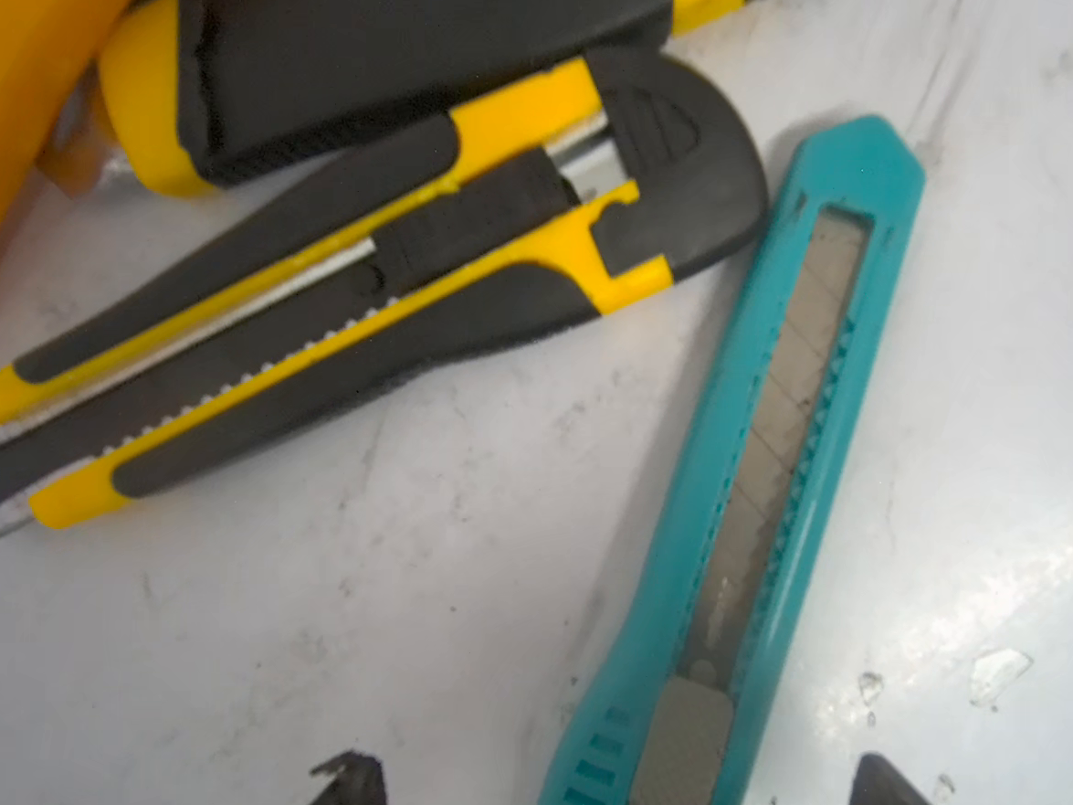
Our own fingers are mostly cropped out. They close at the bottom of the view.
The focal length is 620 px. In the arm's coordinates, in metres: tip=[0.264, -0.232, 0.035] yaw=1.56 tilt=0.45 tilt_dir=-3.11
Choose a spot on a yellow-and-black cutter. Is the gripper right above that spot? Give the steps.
Yellow-and-black cutter: at (341, 292)
Spot straight below the gripper: (623, 758)
Error right in the picture ≈ -0.049 m
Error up in the picture ≈ 0.075 m
Picture right, in the arm's axes = (cos(yaw), sin(yaw)) = (cos(1.56), sin(1.56)) = (0.011, 1.000)
Picture up, in the arm's axes = (-sin(yaw), cos(yaw)) = (-1.000, 0.011)
Move = error right · picture right + error up · picture up = -0.049 · (0.011, 1.000) + 0.075 · (-1.000, 0.011) = (-0.076, -0.048) m
Goal = tip + move = (0.264, -0.232) + (-0.076, -0.048) = (0.188, -0.280) m
Distance to move = √((-0.076)² + (-0.048)²) = 0.090 m
Lined up (within 0.02 m)? 0.090 ≥ 0.02, so no
